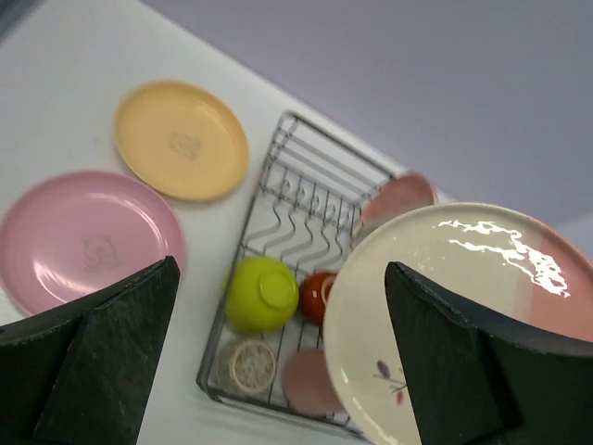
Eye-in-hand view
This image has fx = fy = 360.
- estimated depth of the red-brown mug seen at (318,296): 19.8 inches
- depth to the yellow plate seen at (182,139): 22.0 inches
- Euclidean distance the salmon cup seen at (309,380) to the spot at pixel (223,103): 17.4 inches
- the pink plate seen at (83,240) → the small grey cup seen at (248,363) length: 9.9 inches
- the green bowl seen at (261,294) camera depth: 17.9 inches
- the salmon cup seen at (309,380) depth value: 17.7 inches
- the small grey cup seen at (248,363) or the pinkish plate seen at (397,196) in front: The small grey cup
